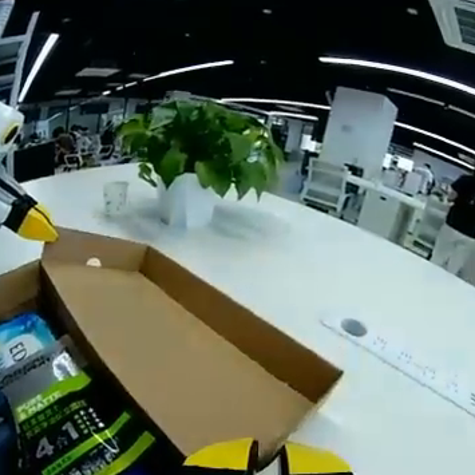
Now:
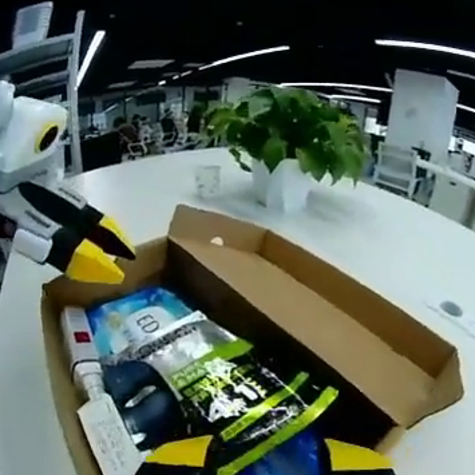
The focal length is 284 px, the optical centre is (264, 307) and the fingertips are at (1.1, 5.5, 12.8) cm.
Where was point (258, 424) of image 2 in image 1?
[75, 466]
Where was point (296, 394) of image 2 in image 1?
[114, 436]
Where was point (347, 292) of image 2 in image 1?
[221, 315]
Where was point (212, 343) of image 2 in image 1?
[59, 375]
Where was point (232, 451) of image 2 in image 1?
out of view
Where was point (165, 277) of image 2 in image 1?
[39, 303]
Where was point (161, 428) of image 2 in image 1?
[2, 460]
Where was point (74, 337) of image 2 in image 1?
out of view
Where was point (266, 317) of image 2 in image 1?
[96, 353]
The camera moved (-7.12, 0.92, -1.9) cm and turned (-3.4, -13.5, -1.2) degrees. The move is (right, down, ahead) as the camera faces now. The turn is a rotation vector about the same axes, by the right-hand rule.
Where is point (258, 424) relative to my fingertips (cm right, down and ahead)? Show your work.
Same point in image 1: (75, 466)
Lens distortion: too large to triangulate
Depth by eye ~ 15.2 cm
Right of the camera ~ -0.4 cm
Down from the camera ~ 6.7 cm
Offset = (right, down, depth) - fingertips = (-0.4, 6.7, 15.2) - (1.1, 5.5, 12.8) = (-1.5, 1.2, 2.4) cm
Would the fingertips close on that exact spot? no
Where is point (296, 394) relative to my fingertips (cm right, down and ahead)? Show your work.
Same point in image 1: (114, 436)
Lens distortion: too large to triangulate
Depth by eye ~ 16.9 cm
Right of the camera = (x - centre x) * depth / focal length = (296 - 264) * 16.9 / 284 = 1.9 cm
Down from the camera = (y - centre y) * depth / focal length = (394 - 307) * 16.9 / 284 = 5.2 cm
Offset = (right, down, depth) - fingertips = (1.9, 5.2, 16.9) - (1.1, 5.5, 12.8) = (0.8, -0.3, 4.1) cm
Would the fingertips close on that exact spot? no
